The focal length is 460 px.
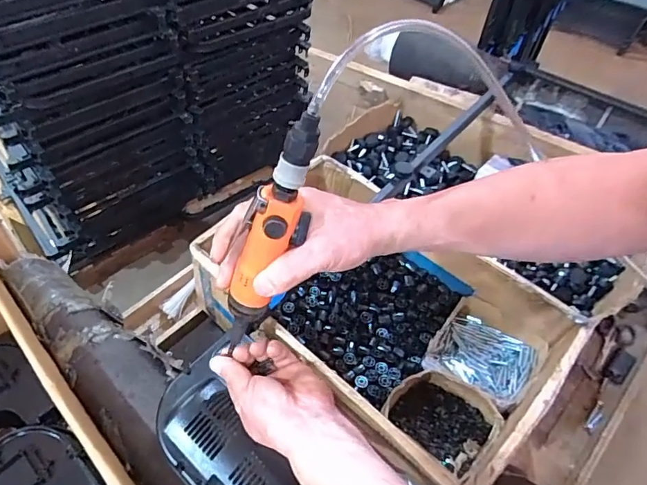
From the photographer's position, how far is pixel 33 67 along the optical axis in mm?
1048

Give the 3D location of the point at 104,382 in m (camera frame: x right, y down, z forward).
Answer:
(-0.286, 0.183, 0.562)

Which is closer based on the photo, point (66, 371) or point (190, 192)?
point (66, 371)

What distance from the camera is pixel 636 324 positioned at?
39.13 inches

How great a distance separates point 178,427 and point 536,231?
1.346 ft

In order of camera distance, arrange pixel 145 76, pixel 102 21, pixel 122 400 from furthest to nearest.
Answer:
pixel 145 76
pixel 102 21
pixel 122 400

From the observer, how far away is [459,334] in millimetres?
861

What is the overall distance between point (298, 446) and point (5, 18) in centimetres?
113.0

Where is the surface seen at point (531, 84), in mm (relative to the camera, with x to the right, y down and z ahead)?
(421, -329, 1052)

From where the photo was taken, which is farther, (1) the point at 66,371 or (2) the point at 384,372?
(2) the point at 384,372

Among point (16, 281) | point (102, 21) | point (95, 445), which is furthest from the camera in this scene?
point (102, 21)

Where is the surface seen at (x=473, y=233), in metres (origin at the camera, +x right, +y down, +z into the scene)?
(0.127, -0.008, 0.434)

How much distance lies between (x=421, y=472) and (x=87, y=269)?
1.356 metres

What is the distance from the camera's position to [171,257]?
1.788 meters

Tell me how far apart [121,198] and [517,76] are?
3.940ft

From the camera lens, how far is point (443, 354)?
84.0cm

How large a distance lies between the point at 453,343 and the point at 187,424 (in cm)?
51.4

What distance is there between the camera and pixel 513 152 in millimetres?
1091

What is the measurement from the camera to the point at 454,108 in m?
1.071

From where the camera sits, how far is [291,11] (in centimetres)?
152.3

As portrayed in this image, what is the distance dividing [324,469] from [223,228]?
0.221 metres

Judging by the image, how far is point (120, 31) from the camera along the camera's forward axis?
3.789 ft

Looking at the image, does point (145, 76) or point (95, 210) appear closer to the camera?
point (145, 76)
